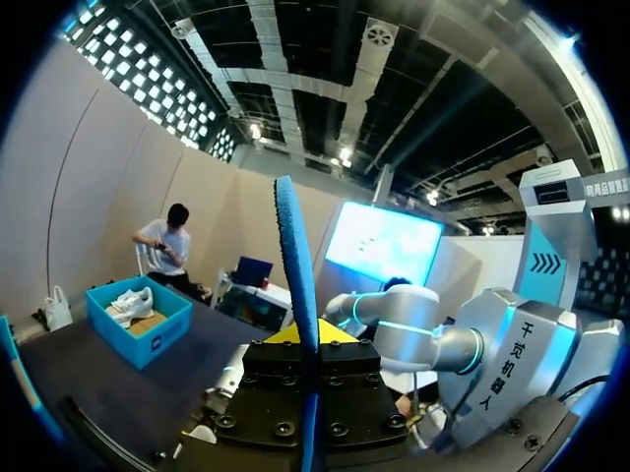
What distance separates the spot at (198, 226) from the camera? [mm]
It's roughly 2456 mm from the lens.
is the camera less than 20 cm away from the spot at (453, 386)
No.
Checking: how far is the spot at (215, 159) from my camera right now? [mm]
About 2405 mm from the camera.
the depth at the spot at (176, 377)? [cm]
Roughly 45.4 cm from the viewpoint.
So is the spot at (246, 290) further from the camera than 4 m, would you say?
No.
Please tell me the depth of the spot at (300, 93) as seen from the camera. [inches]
161.5 in, roughly.
